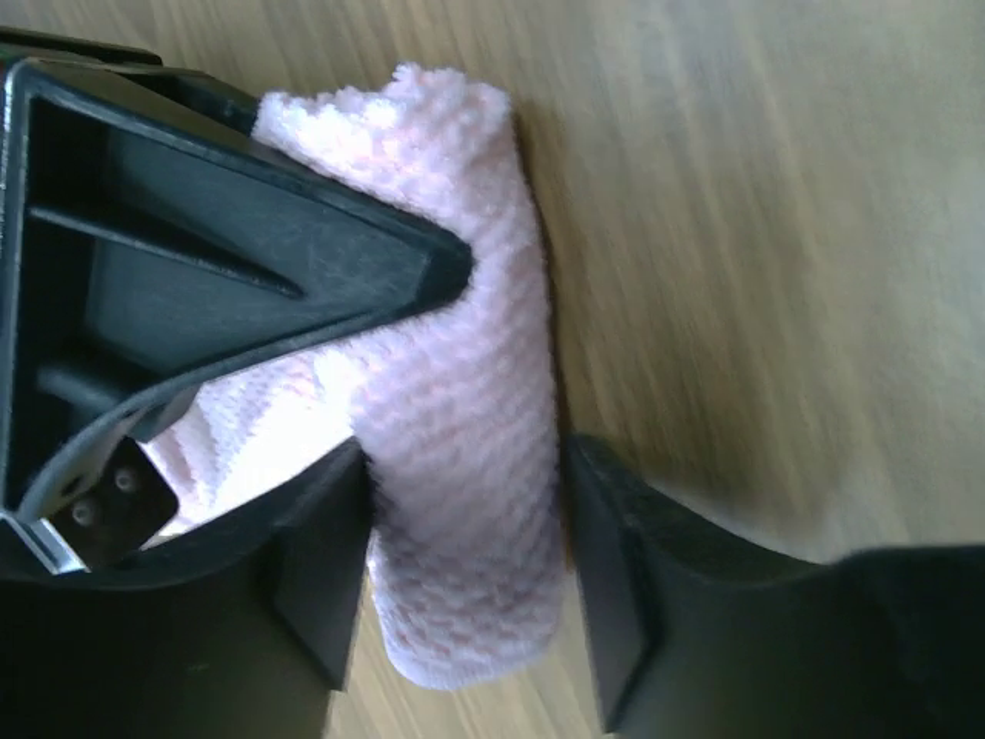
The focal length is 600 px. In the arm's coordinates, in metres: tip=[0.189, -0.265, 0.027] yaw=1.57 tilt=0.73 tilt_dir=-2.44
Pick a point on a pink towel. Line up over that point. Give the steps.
Pink towel: pixel (442, 393)
Where the gripper would land: (473, 443)
Offset right in the image ~ 0.003 m
Offset up in the image ~ 0.020 m
Image right, in the arm's axes = (cos(yaw), sin(yaw)) = (cos(1.57), sin(1.57)) = (0.001, 1.000)
Image up, in the arm's axes = (-sin(yaw), cos(yaw)) = (-1.000, 0.001)
Move = offset right * image right + offset up * image up = 0.003 * (0.001, 1.000) + 0.020 * (-1.000, 0.001) = (-0.020, 0.003) m
Target = tip + move = (0.189, -0.265) + (-0.020, 0.003) = (0.169, -0.262) m
Distance to move = sqrt((-0.020)**2 + 0.003**2) = 0.02022 m
Lined up before the move (within 0.02 m)? 0.02022 >= 0.02, so no
